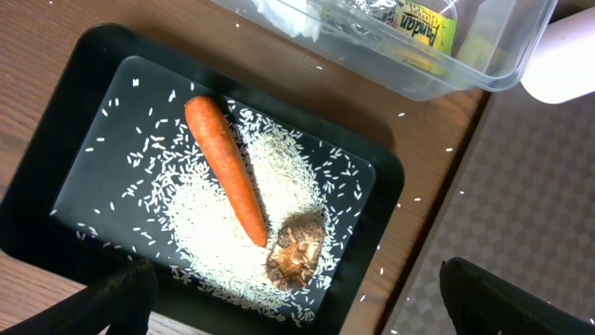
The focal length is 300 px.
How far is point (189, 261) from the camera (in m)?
0.27
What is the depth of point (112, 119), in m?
0.26
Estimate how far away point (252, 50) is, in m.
0.27
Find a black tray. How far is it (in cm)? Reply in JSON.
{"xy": [38, 240], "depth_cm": 24.2}
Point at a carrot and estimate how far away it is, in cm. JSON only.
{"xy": [205, 119], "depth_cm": 23.8}
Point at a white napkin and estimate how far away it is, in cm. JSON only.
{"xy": [296, 23], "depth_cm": 24.5}
